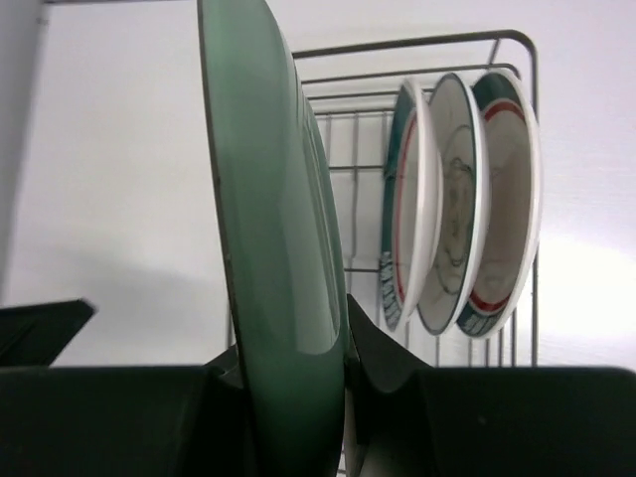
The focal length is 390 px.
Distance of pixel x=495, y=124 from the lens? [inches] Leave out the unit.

10.1

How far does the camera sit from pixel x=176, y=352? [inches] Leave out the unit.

19.1

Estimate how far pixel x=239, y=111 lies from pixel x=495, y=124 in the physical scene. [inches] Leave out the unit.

9.2

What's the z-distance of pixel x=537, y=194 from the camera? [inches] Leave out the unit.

8.4

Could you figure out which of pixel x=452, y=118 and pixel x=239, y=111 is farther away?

pixel x=452, y=118

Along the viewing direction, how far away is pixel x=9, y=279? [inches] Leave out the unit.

22.4

